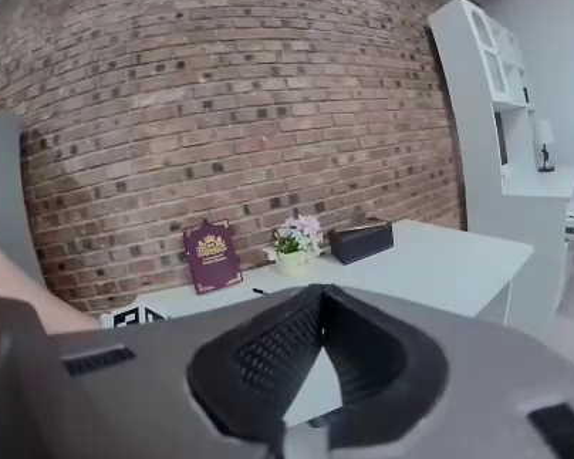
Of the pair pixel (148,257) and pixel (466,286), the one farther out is pixel (148,257).
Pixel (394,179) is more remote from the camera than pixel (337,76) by 17 centimeters.
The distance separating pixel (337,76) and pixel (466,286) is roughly 91 centimeters.
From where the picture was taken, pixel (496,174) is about 77 centimeters away.
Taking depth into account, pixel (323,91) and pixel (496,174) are 100 centimeters apart.
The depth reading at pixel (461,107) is 80 centimeters.
